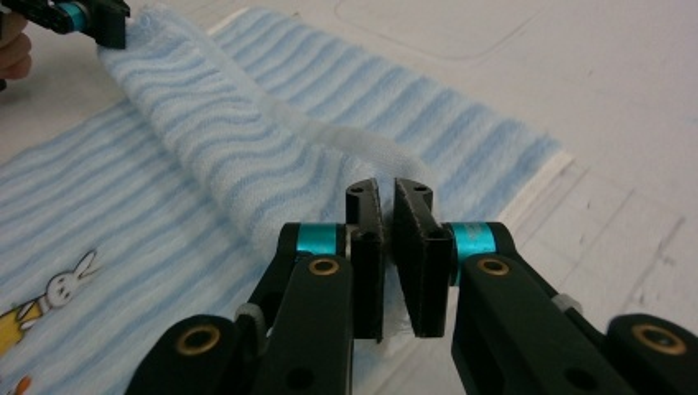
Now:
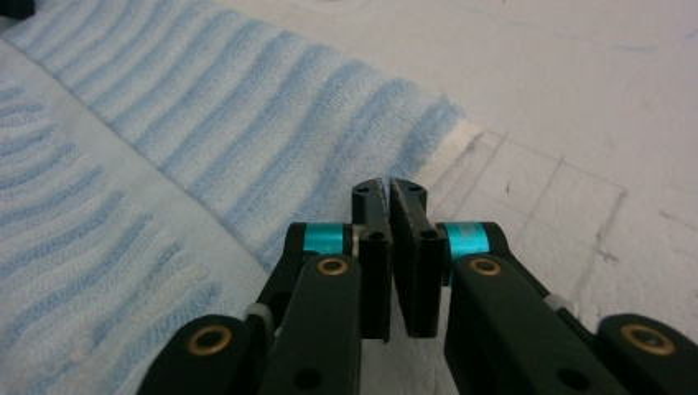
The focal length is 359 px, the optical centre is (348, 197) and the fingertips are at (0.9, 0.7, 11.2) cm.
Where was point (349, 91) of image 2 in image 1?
[476, 124]
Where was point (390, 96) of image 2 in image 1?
[507, 130]
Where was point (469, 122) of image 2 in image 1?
[565, 153]
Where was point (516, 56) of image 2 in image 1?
[599, 114]
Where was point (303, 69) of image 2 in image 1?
[440, 104]
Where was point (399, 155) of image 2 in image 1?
[507, 171]
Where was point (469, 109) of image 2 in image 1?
[565, 144]
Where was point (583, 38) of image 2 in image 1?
[655, 107]
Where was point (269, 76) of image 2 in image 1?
[412, 105]
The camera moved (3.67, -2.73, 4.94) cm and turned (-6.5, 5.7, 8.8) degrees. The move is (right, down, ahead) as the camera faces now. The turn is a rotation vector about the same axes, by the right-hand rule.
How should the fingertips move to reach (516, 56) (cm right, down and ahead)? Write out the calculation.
Same point in image 1: (599, 114)
Lens distortion: small, but the shift is too small to rely on once the turn is undone
Depth by eye ≈ 14.3 cm
Right of the camera = (x - centre x) · depth / focal length = (516 - 348) · 14.3 / 359 = 6.7 cm
Down from the camera = (y - centre y) · depth / focal length = (56 - 197) · 14.3 / 359 = -5.6 cm
From the fingertips = (right, down, depth) - fingertips = (6.7, -5.6, 14.3) - (0.9, 0.7, 11.2) = (5.8, -6.3, 3.1) cm
Between the fingers? no
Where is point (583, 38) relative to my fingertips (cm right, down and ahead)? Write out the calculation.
Same point in image 1: (655, 107)
Lens distortion: small
Corrected for the turn = (655, 107) rotated by (6.5, -5.7, -8.8) degrees = (590, 28)
Parallax in y = 28 - 38 = -10 px
Pixels from centre = 28 - 197 = -169 px
Depth = (focal length · move down - pixels from centre · move ahead) / parallax = (359 · (-2.73) - (-169) · 4.94) / (-10) = (-980.07 - (-834.86)) / (-10) = -145.21 / (-10) = 14.5 cm
Right of the camera = (x - centre x) · depth / focal length = (583 - 348) · 14.5 / 359 = 9.5 cm
Down from the camera = (y - centre y) · depth / focal length = (38 - 197) · 14.5 / 359 = -6.4 cm
From the fingertips = (right, down, depth) - fingertips = (9.5, -6.4, 14.5) - (0.9, 0.7, 11.2) = (8.6, -7.1, 3.3) cm
Between the fingers? no
